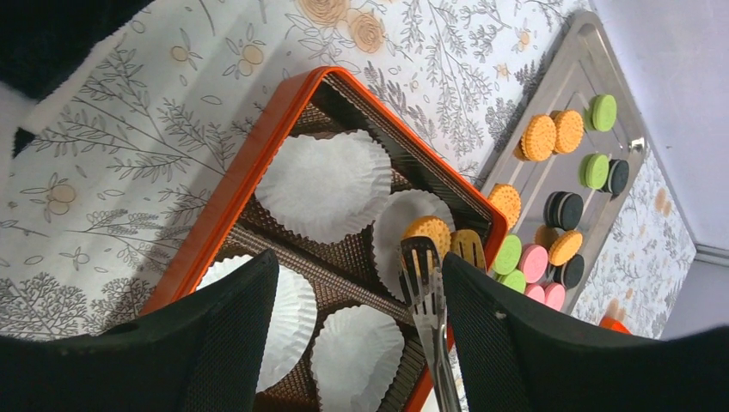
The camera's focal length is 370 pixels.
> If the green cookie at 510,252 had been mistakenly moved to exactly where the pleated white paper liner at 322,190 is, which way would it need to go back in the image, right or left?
right
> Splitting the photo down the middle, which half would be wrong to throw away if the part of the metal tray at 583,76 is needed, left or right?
right
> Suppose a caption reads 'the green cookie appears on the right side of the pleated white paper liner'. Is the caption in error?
no
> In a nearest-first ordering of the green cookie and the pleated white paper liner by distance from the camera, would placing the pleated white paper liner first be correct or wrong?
correct
